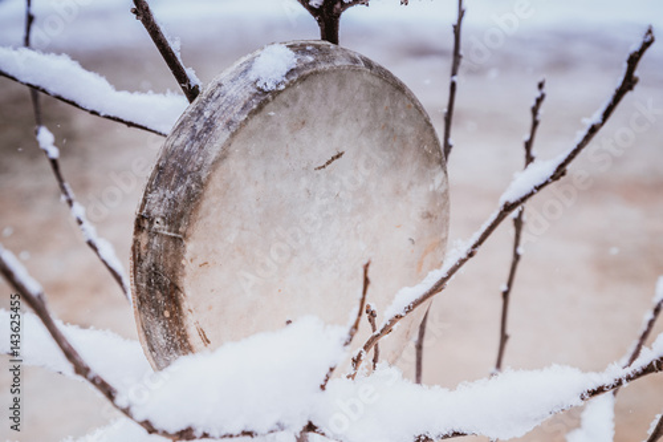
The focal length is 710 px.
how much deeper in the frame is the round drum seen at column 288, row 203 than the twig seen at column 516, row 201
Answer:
about 6.2 in
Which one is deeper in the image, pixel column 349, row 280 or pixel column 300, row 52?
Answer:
pixel column 349, row 280
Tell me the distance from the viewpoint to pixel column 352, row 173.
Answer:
about 32.6 in
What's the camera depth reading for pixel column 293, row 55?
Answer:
about 28.7 in
